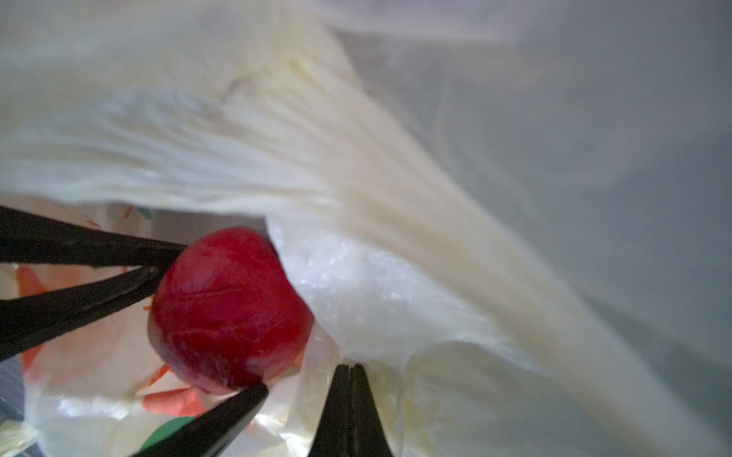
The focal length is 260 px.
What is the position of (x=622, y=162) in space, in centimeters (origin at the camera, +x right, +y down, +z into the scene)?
(10.1, -2.4, 9.7)

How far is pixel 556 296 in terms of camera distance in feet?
0.335

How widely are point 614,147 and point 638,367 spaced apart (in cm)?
7.9

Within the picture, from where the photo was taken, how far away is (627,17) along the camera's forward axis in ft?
0.312

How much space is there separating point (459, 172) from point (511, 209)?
25 millimetres

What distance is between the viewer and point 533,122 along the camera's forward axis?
0.339 feet

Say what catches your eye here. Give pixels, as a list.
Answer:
- red apple [229, 309]

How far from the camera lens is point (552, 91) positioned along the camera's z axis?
10.2cm

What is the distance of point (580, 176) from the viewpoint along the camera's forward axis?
100mm

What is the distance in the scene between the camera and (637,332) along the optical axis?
99 mm

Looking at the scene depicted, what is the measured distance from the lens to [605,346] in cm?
10.0

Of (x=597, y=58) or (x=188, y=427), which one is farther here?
(x=597, y=58)

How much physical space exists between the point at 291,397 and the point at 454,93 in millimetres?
154

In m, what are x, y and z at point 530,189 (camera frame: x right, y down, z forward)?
(0.072, -0.015, 0.105)

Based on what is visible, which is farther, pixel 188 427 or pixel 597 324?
pixel 597 324

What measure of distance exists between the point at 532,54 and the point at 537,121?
2.5 centimetres

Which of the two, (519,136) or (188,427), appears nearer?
(188,427)

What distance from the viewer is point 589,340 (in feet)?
0.329
